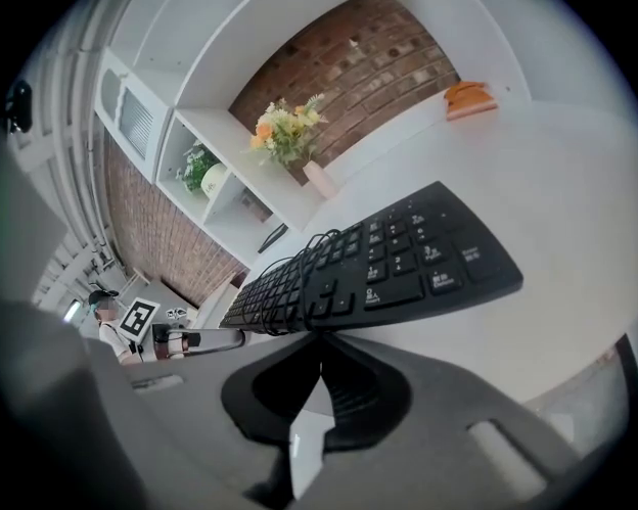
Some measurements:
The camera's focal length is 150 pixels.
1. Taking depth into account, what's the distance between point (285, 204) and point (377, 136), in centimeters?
37.2cm
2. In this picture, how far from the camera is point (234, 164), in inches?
12.9in
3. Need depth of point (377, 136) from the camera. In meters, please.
0.406m
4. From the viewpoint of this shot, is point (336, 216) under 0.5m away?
Yes
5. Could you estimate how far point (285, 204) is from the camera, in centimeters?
41.9cm
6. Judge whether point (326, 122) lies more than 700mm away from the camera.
No
